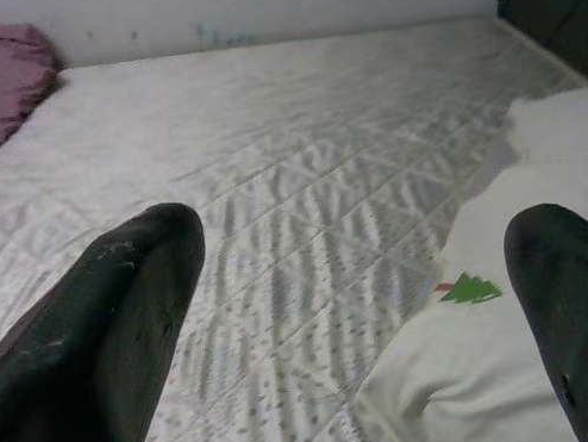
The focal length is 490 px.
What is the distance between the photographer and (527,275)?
3.59 inches

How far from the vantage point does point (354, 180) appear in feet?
2.46

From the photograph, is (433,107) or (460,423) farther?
(433,107)

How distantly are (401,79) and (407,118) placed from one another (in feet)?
0.61

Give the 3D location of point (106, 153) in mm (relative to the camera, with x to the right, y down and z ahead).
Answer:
(-349, -127, 924)

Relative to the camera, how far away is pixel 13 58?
1.21 m

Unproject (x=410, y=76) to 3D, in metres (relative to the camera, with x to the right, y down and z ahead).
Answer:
(0.253, -0.313, 1.027)

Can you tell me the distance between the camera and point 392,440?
0.37 meters

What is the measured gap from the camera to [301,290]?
0.58 meters

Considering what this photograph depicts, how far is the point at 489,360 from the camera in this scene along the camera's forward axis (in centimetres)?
33.7

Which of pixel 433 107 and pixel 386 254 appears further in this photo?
pixel 433 107

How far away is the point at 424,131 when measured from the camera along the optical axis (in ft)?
2.75

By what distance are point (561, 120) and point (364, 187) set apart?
0.29 m

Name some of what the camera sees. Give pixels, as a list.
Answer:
- pillow (536, 380)

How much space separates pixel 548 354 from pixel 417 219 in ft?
1.92

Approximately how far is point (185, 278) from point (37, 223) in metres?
0.77

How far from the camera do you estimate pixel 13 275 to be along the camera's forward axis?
0.68 meters

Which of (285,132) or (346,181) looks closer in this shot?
(346,181)
